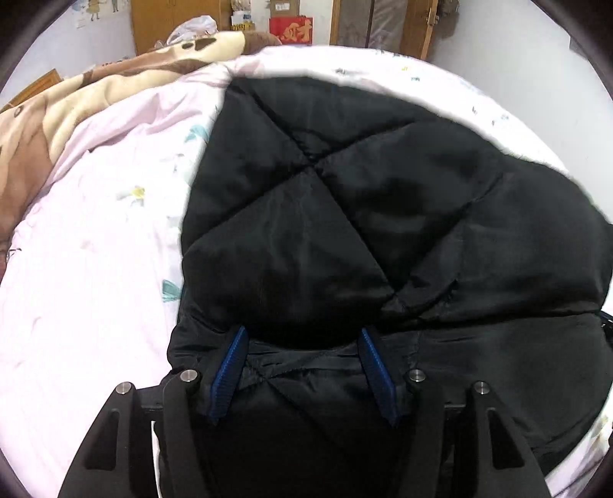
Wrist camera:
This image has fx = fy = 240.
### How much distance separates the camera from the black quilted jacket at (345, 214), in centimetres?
10.1

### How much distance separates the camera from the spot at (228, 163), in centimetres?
9.4

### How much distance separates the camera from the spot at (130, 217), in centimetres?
18.6

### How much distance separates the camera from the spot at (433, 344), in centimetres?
11.4

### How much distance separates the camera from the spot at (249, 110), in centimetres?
8.8

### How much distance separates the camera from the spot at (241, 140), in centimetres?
9.2

